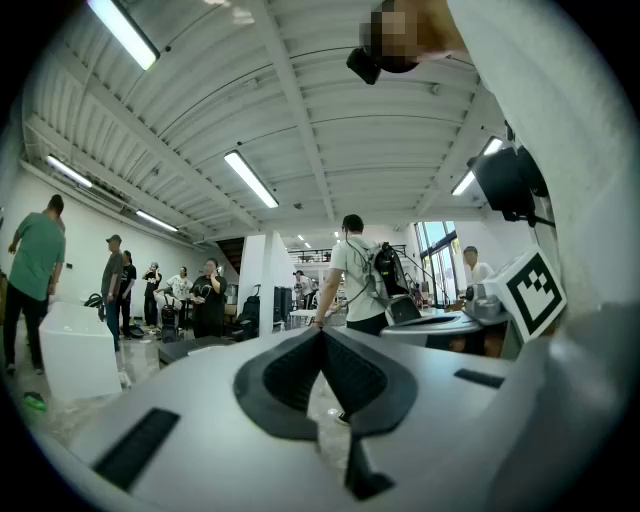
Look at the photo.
Pixel (354, 381) — depth, in centimeters? No need to be exact.
7cm.
Pixel (363, 120) from pixel (354, 381), distance, in centimeters? No need to be exact.
195cm.
From the camera, how far is pixel (378, 364), in centimeters? No need to be exact.
6cm.
How much distance separates the camera from pixel (257, 369), in centimeters? No need to be exact.
6cm.
Depth of pixel (290, 357) from the viewer, in centimeters? No need to be exact.
7cm.
What's the distance to pixel (346, 382) from the camera position, in centimeters? No need to be exact.
8cm.
How far does pixel (364, 120) lie from the point of view of this shot, in centimeters? No need to be exact.
125cm.
